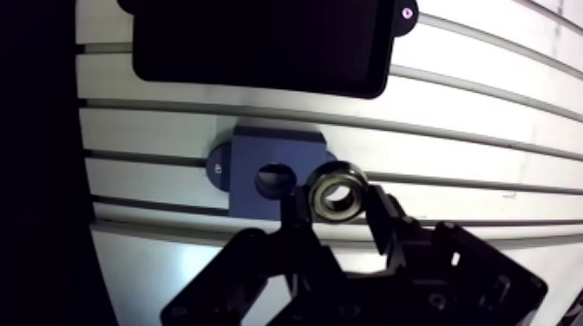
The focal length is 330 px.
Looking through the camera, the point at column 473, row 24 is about 241 millimeters away.
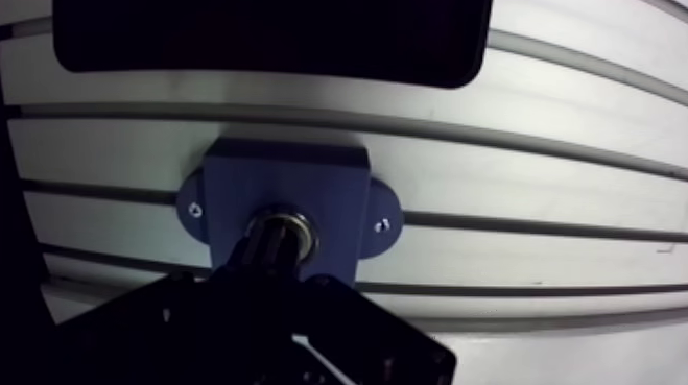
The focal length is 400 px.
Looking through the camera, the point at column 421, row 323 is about 248 millimeters away.
